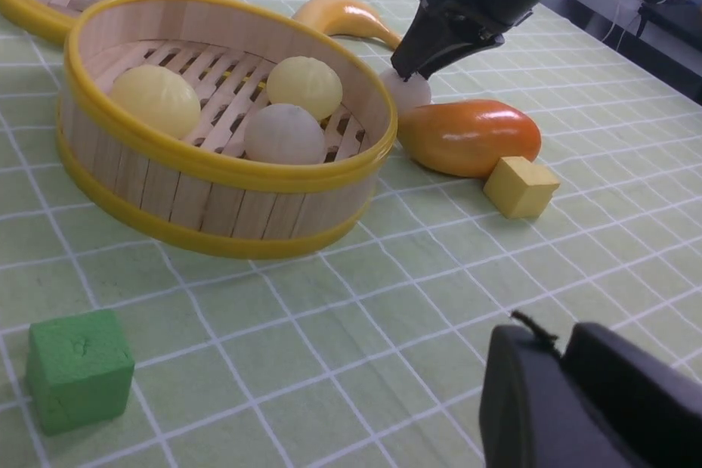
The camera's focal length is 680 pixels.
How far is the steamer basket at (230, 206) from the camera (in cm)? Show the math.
Real size ≈ 18.9 cm
Opposite edges: (67, 81), (376, 175)
Size in the image = √((376 - 67)² + (175 - 81)²) = 323 px
Distance from the camera = focal length · real size / size in the image = 680 · 18.9 / 323 = 39.8 cm
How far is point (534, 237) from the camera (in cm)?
51.1
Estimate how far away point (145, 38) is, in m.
0.512
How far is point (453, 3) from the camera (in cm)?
51.5
